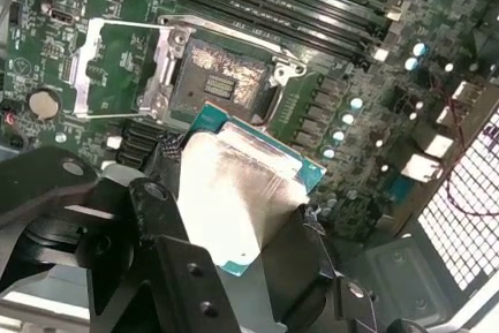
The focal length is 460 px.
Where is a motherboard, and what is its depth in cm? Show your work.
Location: (339, 50)
Endpoints: (5, 93), (478, 93)
Apparent span = 478 − 5 = 473 px
Real span ≈ 32.0 cm
Distance = focal length × real span ÷ apparent span = 460 × 32.0 ÷ 473 = 31.1 cm
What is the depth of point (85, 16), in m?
0.290
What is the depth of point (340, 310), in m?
0.107
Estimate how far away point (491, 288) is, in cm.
23.9
